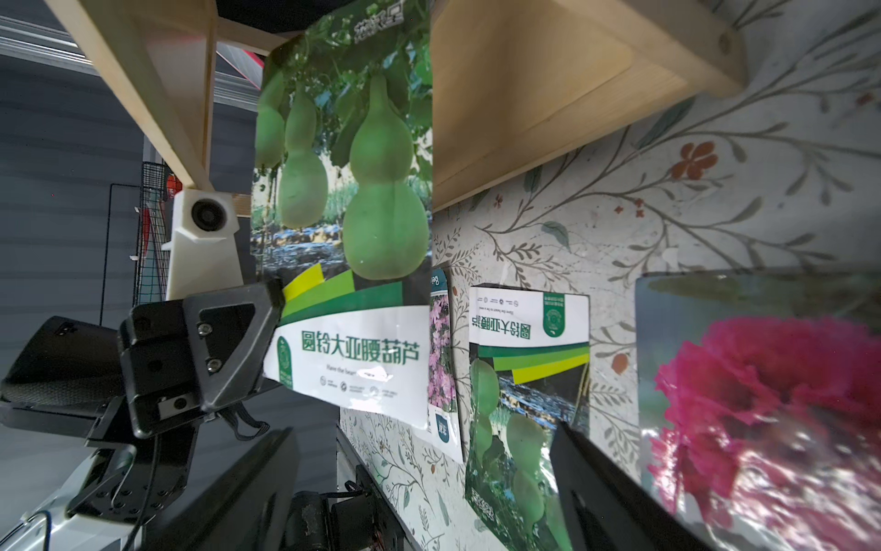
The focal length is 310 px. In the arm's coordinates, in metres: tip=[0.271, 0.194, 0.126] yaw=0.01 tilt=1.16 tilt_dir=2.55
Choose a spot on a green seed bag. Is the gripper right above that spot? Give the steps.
Green seed bag: at (341, 198)
Spot straight below the gripper: (642, 394)
Gap right in the image ≈ -0.058 m
Gap up in the image ≈ 0.086 m
Image right, in the arm's axes = (cos(yaw), sin(yaw)) = (cos(0.01), sin(0.01)) = (1.000, 0.010)
Image up, in the arm's axes = (-sin(yaw), cos(yaw)) = (-0.010, 1.000)
Move = gap right · image right + gap up · image up = -0.058 · (1.000, 0.010) + 0.086 · (-0.010, 1.000) = (-0.059, 0.085) m
Target = tip + move = (0.271, 0.194) + (-0.059, 0.085) = (0.212, 0.279) m
Distance to move = √((-0.059)² + 0.085²) = 0.103 m
Lined up (within 0.02 m)? 0.103 ≥ 0.02, so no
